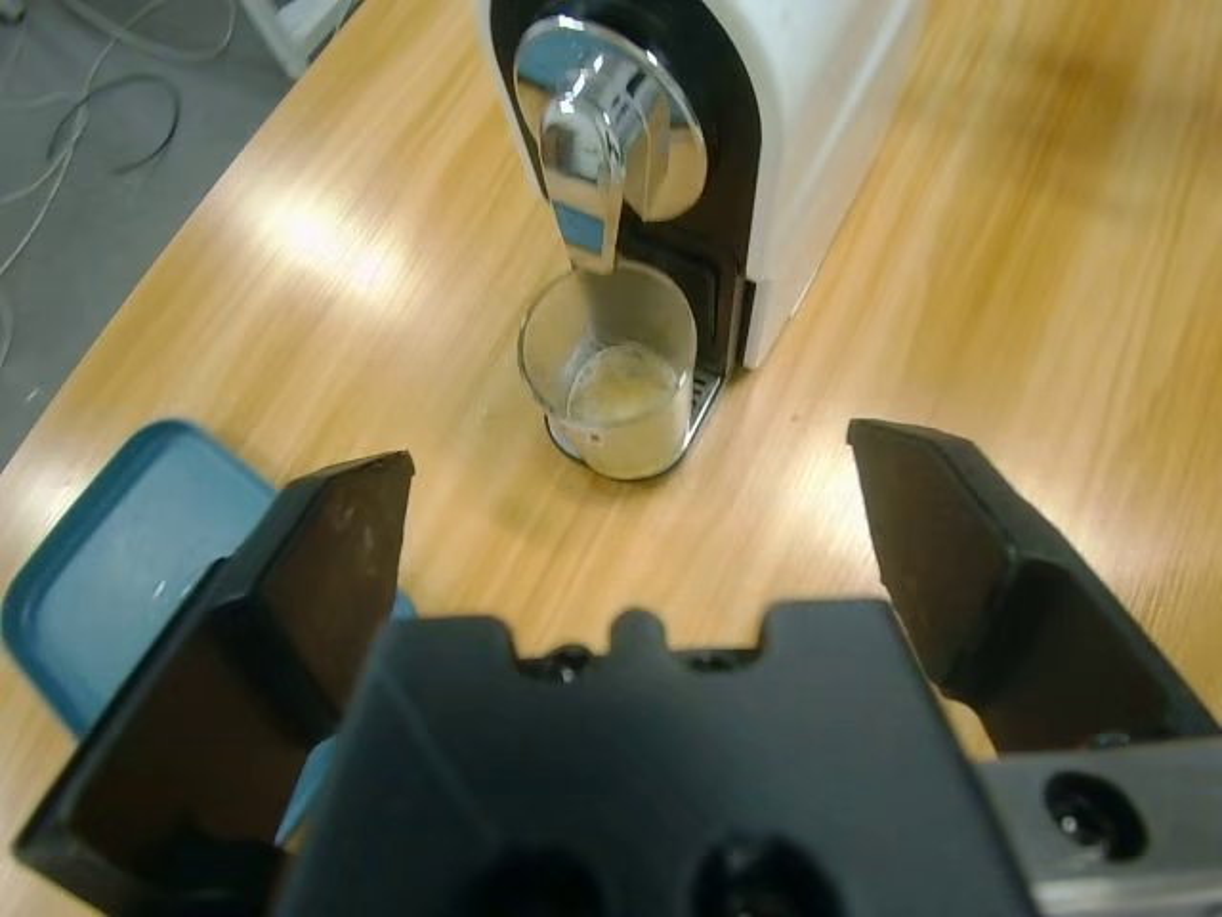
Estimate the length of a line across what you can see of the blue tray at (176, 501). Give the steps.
Physical size ≈ 17.1 cm
Edge pixels: (30, 678), (220, 445)
Size in pixels = √((220 − 30)² + (678 − 445)²) = 301 px
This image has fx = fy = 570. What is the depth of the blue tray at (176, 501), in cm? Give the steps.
Depth = focal length × physical size / size in pixels = 570 × 17.1 / 301 = 32.4 cm
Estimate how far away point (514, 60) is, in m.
0.168
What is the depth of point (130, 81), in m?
1.552
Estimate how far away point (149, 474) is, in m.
0.352
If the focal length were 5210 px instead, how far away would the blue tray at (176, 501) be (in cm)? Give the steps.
Depth = focal length × physical size / size in pixels = 5210 × 17.1 / 301 = 296.0 cm
